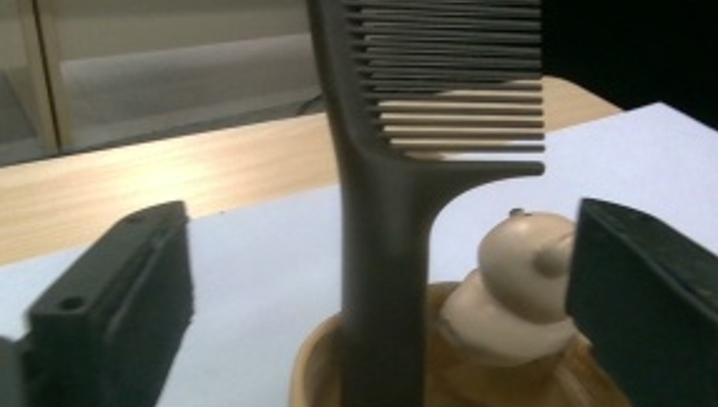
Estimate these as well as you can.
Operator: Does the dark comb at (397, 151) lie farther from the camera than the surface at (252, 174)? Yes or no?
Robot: No
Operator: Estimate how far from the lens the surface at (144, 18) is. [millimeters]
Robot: 1242 millimeters
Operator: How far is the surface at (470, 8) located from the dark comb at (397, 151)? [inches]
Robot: 1.2 inches
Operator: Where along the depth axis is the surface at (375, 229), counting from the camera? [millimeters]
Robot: 93 millimeters
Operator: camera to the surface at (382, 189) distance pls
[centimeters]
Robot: 9.2 centimeters
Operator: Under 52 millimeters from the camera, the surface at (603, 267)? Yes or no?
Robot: No
